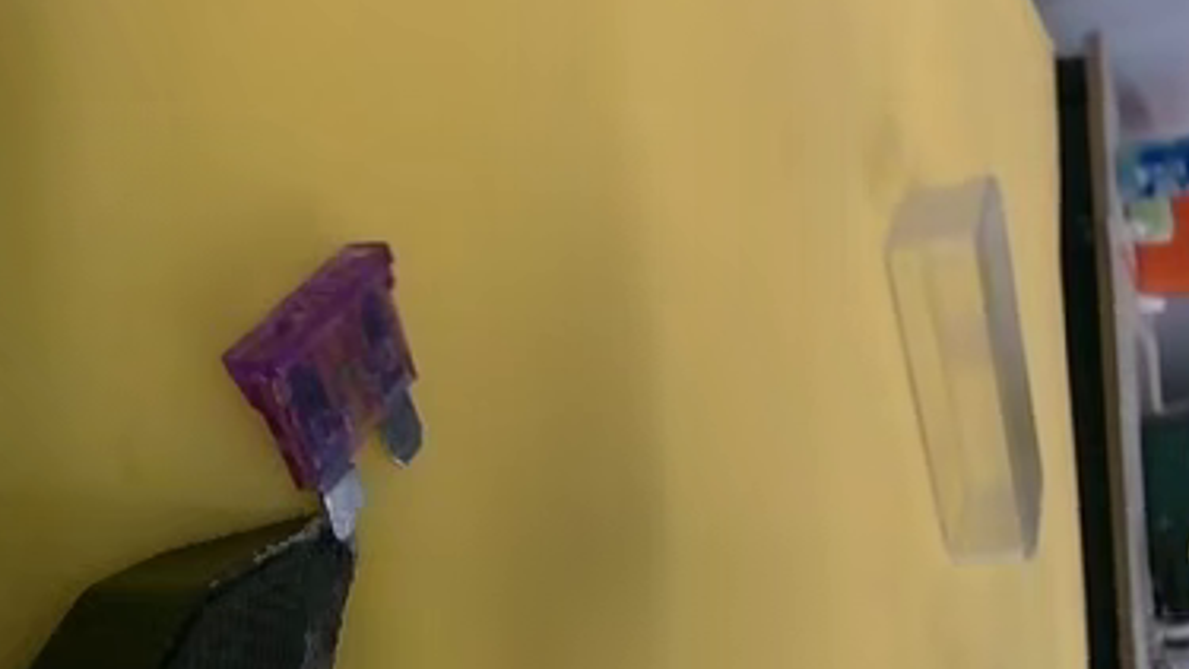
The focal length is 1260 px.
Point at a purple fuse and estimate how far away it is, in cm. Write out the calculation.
Pixel: (328, 366)
Edges: (294, 288), (402, 464)
Span in the image = √((402 - 294)² + (464 - 288)²) = 206 px
Real span ≈ 1.7 cm
Distance = focal length · real span / span in the image = 1260 · 1.7 / 206 = 10.4 cm
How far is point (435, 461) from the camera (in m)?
0.113
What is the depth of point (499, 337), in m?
0.125
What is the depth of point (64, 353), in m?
0.080
